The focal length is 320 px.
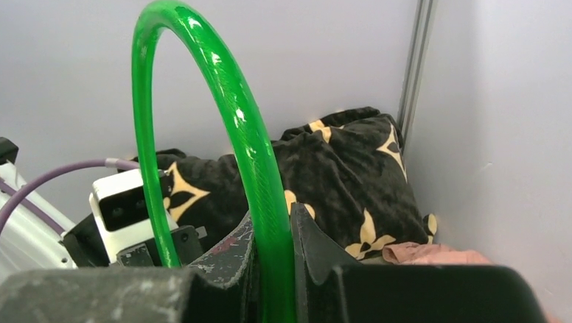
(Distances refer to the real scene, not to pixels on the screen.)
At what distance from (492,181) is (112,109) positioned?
0.792m

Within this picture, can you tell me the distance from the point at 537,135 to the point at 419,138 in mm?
311

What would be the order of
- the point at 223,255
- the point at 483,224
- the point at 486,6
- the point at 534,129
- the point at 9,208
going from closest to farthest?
the point at 223,255 → the point at 9,208 → the point at 534,129 → the point at 486,6 → the point at 483,224

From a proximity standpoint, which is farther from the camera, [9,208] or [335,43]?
[335,43]

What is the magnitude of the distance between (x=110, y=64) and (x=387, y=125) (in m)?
0.610

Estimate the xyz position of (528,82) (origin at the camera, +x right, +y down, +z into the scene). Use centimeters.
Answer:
(42.7, -14.0, 55.0)

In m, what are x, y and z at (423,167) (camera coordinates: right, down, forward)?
(0.368, 0.016, 0.844)

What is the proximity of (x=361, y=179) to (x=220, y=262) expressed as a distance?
2.024 feet

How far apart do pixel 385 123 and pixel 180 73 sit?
48.3 centimetres

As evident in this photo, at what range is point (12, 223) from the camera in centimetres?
33.4

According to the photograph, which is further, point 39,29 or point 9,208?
point 39,29

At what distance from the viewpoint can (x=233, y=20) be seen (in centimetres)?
63.9

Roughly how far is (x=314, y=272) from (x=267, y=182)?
34mm

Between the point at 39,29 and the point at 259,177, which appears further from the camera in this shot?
the point at 39,29

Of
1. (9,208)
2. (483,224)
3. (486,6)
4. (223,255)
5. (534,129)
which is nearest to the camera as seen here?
(223,255)

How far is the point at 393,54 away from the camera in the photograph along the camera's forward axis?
0.780 m

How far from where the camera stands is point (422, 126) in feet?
2.711

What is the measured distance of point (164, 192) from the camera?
0.604 meters

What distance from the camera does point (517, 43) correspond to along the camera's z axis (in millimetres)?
560

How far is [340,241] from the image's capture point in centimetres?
64.6

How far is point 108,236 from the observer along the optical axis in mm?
256

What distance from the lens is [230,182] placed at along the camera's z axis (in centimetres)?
62.3

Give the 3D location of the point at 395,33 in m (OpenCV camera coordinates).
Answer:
(0.262, -0.306, 0.756)
